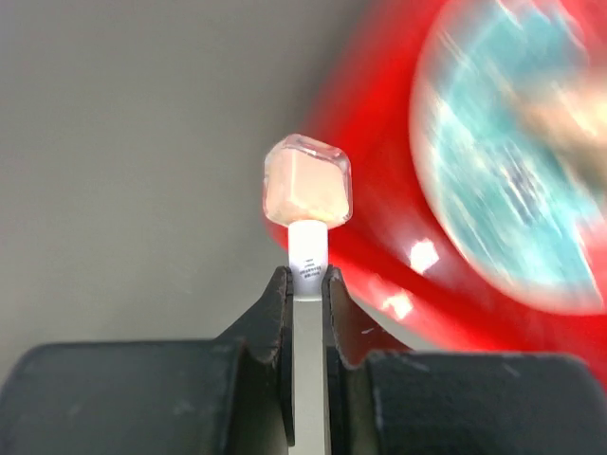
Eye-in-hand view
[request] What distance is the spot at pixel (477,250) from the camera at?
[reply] Roughly 10.3 inches from the viewpoint.
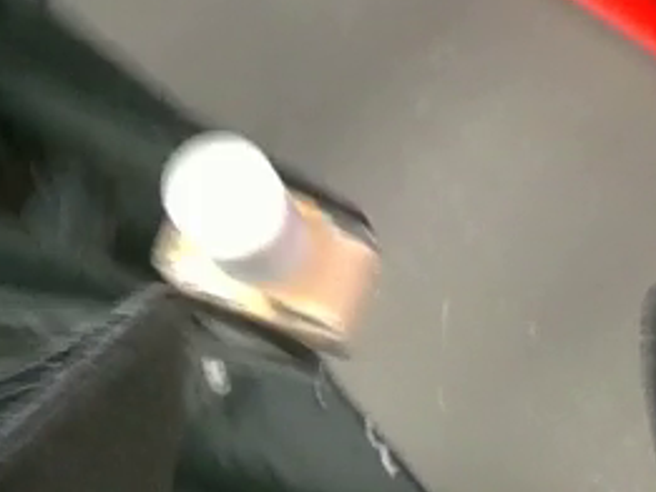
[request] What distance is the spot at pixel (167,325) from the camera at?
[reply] Roughly 5.5 inches from the viewpoint.
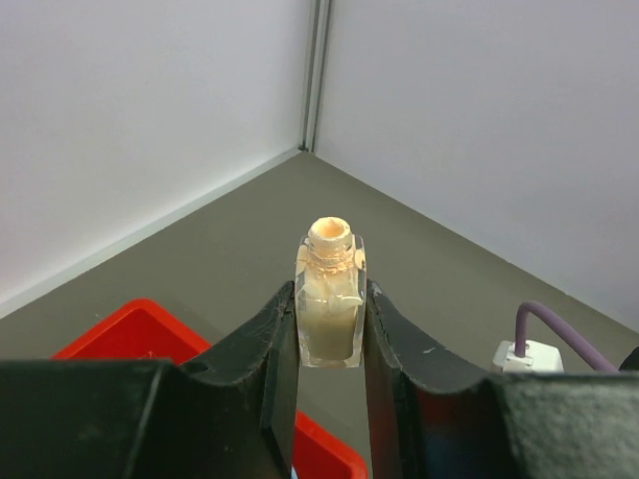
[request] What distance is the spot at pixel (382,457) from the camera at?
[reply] Roughly 3.1 inches from the viewpoint.
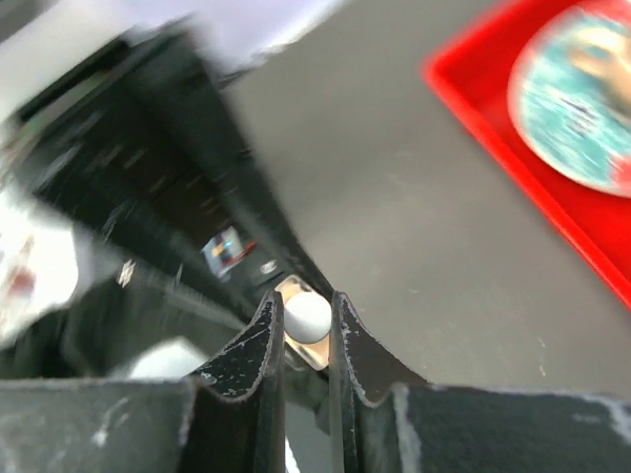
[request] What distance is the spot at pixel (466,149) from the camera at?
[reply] Roughly 19.5 inches from the viewpoint.
